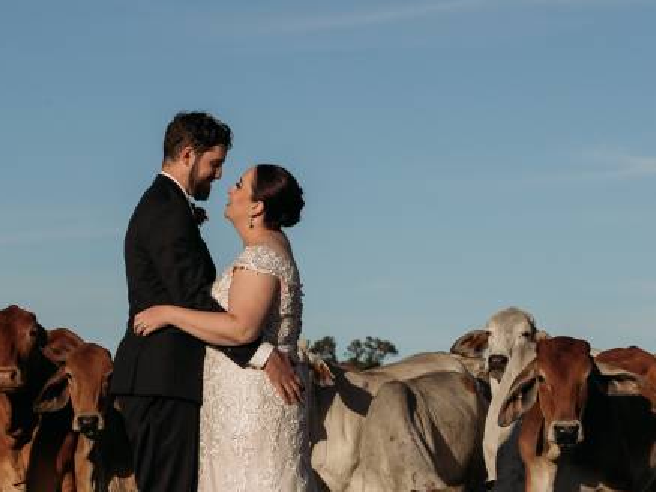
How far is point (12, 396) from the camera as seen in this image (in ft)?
42.0

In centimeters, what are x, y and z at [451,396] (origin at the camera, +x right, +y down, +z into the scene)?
(108, 133, 1502)

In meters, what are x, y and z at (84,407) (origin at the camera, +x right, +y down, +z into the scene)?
(-1.76, 1.17, 12.19)

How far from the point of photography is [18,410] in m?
12.8

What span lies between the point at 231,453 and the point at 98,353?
425 cm

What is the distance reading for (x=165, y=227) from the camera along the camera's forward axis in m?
8.23

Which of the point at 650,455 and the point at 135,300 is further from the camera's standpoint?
the point at 650,455

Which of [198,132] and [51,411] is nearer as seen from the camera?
[198,132]

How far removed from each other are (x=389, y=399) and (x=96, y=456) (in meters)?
2.60

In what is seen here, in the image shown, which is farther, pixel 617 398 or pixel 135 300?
pixel 617 398

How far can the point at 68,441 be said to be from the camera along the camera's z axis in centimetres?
1314

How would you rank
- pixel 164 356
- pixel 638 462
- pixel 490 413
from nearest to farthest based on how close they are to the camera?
pixel 164 356, pixel 638 462, pixel 490 413

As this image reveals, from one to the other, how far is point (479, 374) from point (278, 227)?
240 inches

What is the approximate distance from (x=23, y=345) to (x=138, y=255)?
15.5 ft

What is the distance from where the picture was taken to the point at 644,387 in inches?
446

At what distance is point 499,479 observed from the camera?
1269 cm

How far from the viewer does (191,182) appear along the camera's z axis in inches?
331

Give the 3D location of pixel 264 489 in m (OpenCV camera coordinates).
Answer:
(-0.31, 1.21, 8.38)

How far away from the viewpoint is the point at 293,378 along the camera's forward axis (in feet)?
27.4

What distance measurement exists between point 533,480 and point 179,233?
13.2ft

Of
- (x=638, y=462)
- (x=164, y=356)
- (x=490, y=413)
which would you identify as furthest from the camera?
(x=490, y=413)

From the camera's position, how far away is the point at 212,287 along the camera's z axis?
835 centimetres

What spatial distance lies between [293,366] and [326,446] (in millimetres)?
5756
